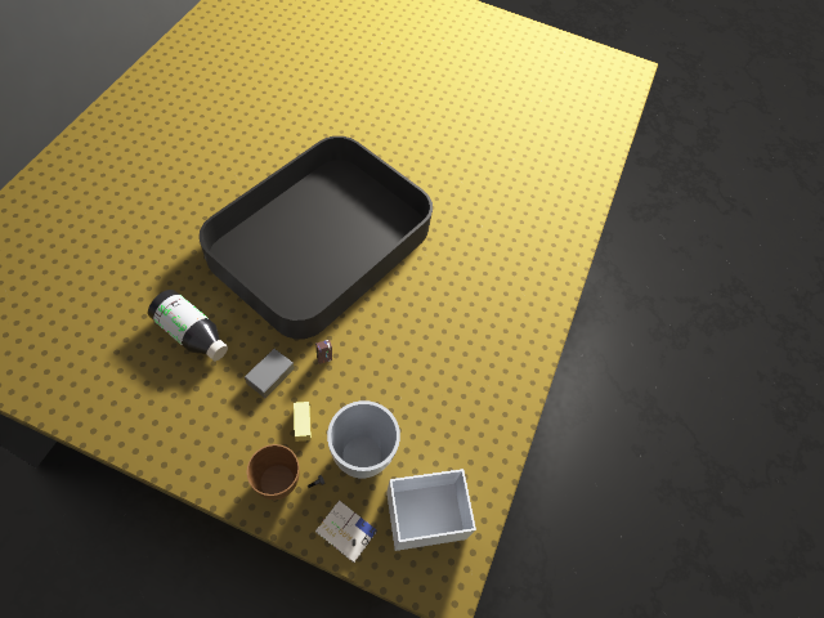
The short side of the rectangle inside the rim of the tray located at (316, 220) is 25.2 cm.
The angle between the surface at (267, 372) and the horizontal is 0 deg.
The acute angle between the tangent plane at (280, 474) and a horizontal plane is 0 deg.
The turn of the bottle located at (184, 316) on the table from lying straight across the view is 39 deg.
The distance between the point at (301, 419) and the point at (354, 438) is 8.5 cm.
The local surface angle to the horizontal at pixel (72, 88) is 90 deg.
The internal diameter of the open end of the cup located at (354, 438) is 8.9 cm.
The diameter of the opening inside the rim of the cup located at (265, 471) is 6.6 cm.
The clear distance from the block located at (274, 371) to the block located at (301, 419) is 4.5 cm.
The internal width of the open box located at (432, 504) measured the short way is 7.7 cm.
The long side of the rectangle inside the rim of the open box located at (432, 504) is 9.8 cm.
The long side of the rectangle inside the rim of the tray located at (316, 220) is 34.5 cm.
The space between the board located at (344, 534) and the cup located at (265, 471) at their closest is 5.9 cm.
